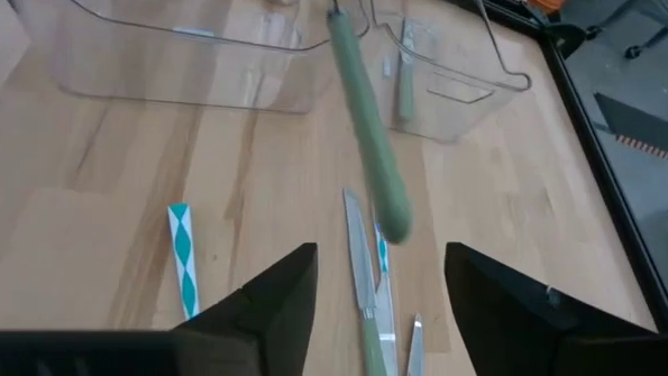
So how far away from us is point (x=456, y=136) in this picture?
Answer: 0.418m
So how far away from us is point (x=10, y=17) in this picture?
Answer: 0.309m
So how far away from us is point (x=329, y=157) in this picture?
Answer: 0.353m
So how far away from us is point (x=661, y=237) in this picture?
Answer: 1.993m
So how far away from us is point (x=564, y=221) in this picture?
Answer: 0.435m
